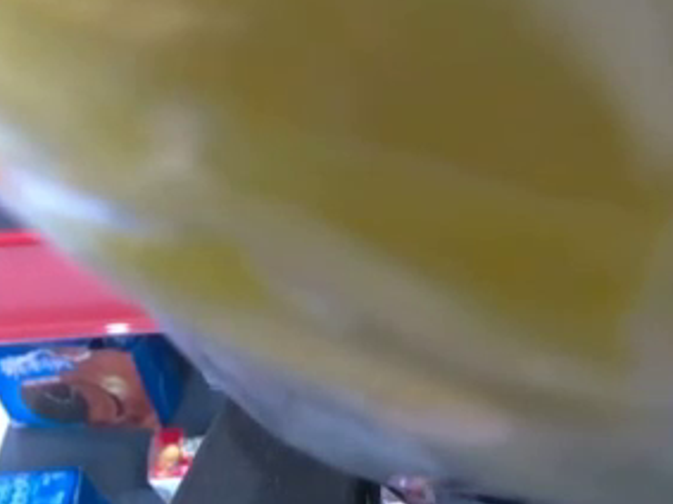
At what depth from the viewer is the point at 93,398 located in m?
0.624

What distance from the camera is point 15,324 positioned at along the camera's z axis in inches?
12.29

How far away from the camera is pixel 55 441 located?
645 millimetres

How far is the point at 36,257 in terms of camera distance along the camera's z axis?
0.299 meters

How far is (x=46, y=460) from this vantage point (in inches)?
25.05

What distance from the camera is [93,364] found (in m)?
0.598

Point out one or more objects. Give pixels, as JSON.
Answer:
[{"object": "blurred yellow mass", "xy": [483, 115]}]
